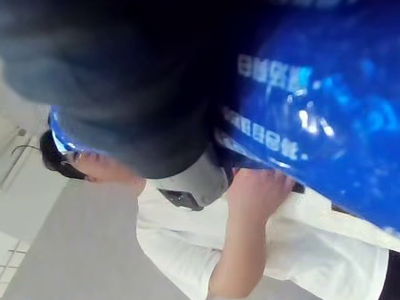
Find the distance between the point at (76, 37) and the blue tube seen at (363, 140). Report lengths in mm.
Close to 53 millimetres.
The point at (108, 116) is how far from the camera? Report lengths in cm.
It's about 6.6 centimetres away.
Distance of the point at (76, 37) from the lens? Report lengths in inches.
The depth is 1.9 inches.
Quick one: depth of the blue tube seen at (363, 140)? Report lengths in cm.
Around 4.7 centimetres.
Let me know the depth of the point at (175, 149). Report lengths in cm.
I'd say 8.0 centimetres.
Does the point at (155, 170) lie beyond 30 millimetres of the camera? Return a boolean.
true
